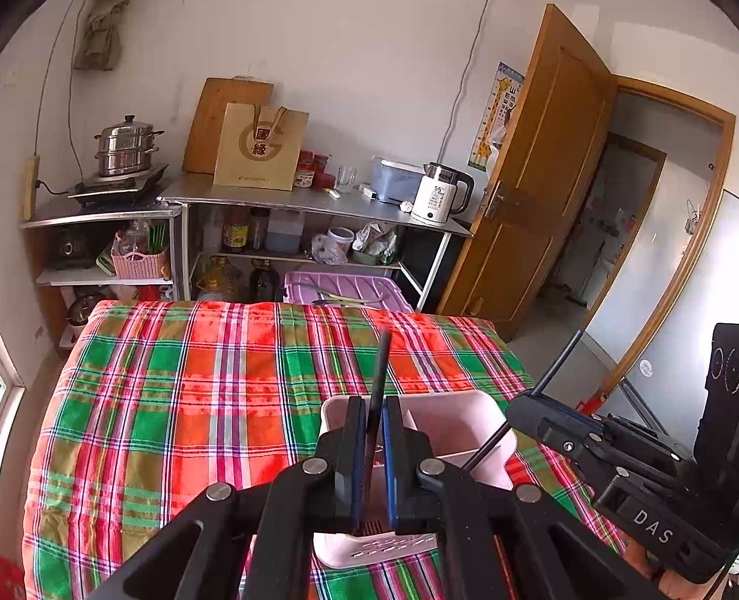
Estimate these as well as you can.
**Question:** Find the distance between pixel <421, 253> and pixel <177, 147>. Use meters.
**Answer:** 1.25 m.

**Question:** Range to the plaid cloth seen at <178, 401>? Use meters.
**Answer:** 0.30 m.

**Question:** Estimate, in the real 3D scene, the distance from pixel <596, 341> to the plaid cloth seen at <178, 401>. Use meters.
**Answer:** 3.11 m.

**Question:** Judging from the image, how far is pixel <165, 512> from pixel <212, 274>? Use meters.
**Answer:** 1.27 m.

**Question:** is pixel <212, 274> closer than 2 m to the camera
**Answer:** Yes.

**Question:** Report the depth value at pixel <494, 95>. Use meters.
**Answer:** 1.35 m.

